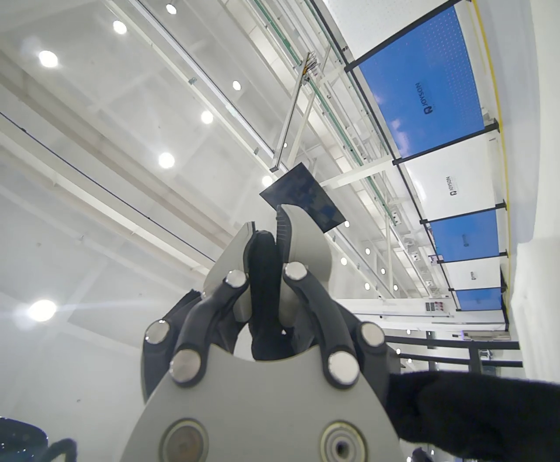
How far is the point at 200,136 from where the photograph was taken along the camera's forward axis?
354.5cm

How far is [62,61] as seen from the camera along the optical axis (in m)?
2.378

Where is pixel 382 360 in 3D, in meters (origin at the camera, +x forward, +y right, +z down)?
(0.064, 0.036, 0.043)

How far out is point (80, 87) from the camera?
2504 millimetres

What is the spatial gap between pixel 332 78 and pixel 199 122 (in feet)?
9.202

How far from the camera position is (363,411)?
50 mm

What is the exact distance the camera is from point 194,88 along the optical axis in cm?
318.2

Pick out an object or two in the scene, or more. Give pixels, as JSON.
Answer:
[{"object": "black cable", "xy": [264, 271]}]

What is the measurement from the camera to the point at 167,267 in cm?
325.9

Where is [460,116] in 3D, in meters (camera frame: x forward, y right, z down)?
(2.248, 2.254, -1.284)

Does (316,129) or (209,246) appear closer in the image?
(209,246)

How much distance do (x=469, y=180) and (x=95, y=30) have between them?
18.389 feet

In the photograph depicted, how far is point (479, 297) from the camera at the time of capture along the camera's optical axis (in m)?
4.183

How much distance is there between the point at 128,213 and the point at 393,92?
3.472 metres

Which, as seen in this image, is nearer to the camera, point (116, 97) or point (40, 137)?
point (40, 137)

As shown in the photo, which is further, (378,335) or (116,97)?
(116,97)

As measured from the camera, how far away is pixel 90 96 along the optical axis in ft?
8.442

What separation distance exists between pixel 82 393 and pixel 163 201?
2.566 m
